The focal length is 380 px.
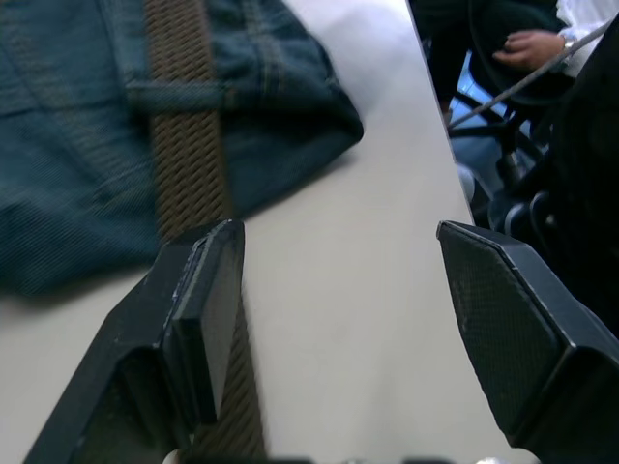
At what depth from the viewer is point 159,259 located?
0.224 ft

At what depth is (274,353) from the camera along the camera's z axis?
0.502ft

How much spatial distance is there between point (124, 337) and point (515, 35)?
1.13 metres

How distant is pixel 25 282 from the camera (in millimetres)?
135

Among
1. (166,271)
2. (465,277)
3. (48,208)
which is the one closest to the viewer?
(166,271)

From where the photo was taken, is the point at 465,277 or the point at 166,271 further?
the point at 465,277

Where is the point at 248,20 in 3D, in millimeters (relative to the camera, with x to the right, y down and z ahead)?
(-38, -131, 236)

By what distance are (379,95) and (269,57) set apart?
0.08 metres

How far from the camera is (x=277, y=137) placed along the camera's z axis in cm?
21.2

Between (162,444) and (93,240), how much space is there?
0.360 ft

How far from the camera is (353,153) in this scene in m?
0.22

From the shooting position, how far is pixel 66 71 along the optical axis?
0.613 feet

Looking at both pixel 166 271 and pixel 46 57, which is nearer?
pixel 166 271

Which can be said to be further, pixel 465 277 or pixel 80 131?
pixel 80 131

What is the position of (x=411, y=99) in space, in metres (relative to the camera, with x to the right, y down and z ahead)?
(0.073, -0.093, 0.269)

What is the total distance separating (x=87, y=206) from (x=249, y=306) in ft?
0.25

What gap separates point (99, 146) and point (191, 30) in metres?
0.09

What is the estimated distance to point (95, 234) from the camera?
0.15 metres

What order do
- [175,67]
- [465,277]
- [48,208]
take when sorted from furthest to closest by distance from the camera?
[175,67] > [48,208] > [465,277]

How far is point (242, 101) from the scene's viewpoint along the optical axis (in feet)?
0.67

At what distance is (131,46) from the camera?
0.20 metres

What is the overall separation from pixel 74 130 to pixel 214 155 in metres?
0.06

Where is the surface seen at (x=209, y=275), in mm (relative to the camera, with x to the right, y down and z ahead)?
(-17, 8, 64)
